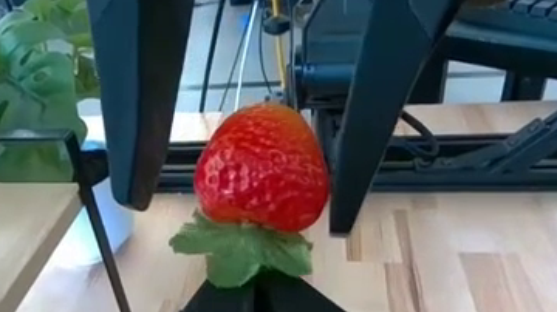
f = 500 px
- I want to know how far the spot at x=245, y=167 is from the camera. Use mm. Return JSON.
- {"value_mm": 95}
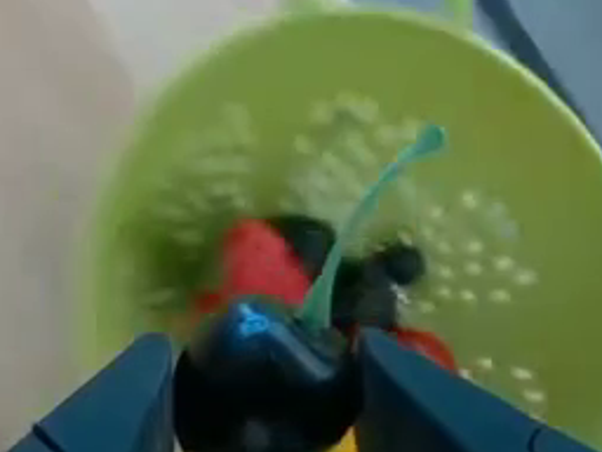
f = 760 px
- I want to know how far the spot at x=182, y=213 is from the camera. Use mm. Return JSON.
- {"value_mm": 192}
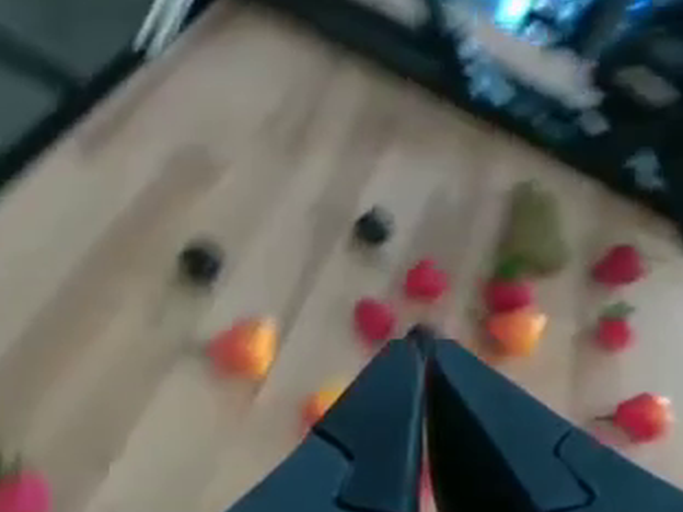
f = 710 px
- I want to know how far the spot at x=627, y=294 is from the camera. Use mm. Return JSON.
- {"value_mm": 537}
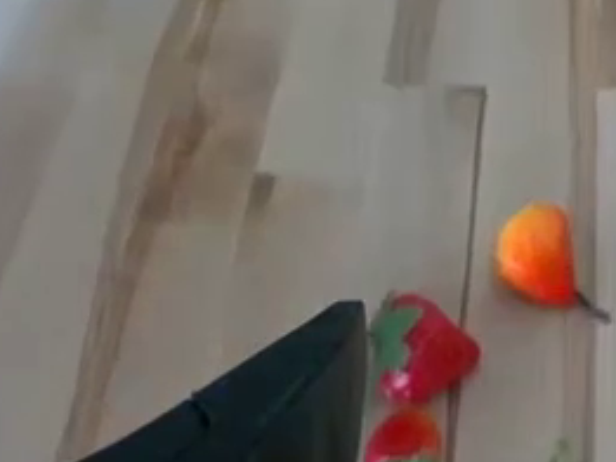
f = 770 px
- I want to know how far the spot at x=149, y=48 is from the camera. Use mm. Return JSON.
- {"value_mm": 352}
